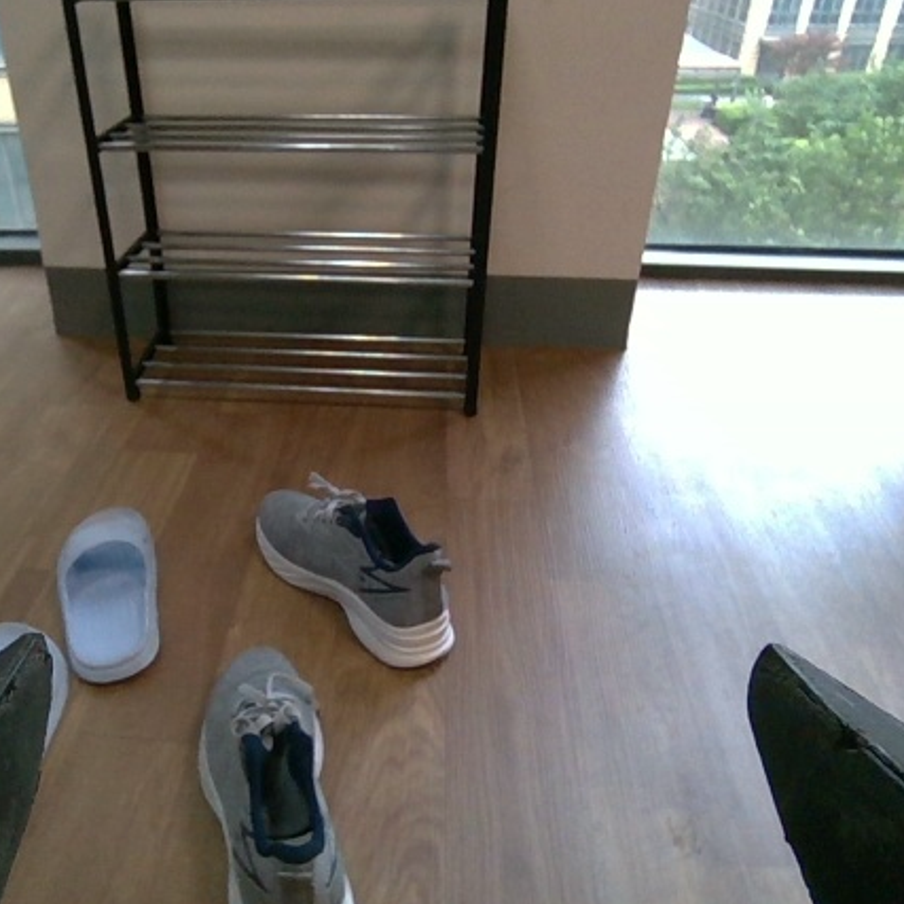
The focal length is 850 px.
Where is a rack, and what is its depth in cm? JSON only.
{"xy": [396, 369], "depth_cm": 130.2}
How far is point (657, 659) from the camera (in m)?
0.80
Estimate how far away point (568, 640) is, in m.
0.82
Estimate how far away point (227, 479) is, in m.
1.06
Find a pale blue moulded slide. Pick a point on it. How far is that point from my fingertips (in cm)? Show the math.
Where the fingertips would meet: at (398, 665), depth ≈ 10.0 cm
Pale blue moulded slide: at (109, 570), depth ≈ 86.5 cm
Forward = object depth - fingertip depth = 86.5 - 10.0 = 76.5 cm
Right of the fingertips ≈ -23.7 cm
Down from the fingertips ≈ 7.4 cm
Distance = √(forward² + right² + down²) = √(76.5² + (-23.7)² + 7.4²) = 80.4 cm
